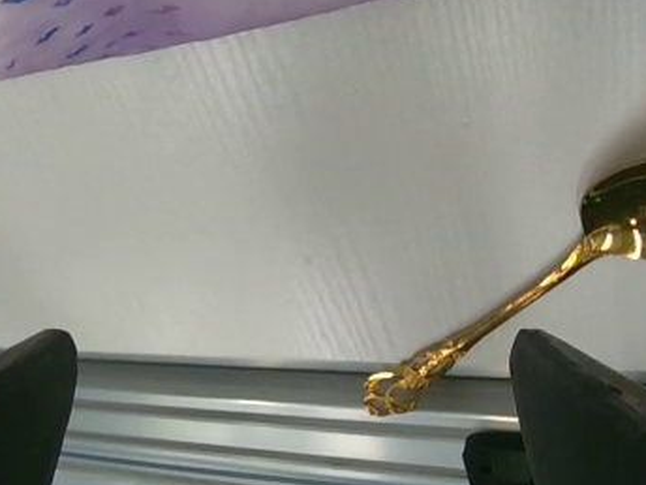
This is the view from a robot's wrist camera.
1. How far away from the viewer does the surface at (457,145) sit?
Maybe 24.5 cm.
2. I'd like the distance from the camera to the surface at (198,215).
I'd say 30.4 cm.
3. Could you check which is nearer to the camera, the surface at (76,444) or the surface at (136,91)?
the surface at (136,91)
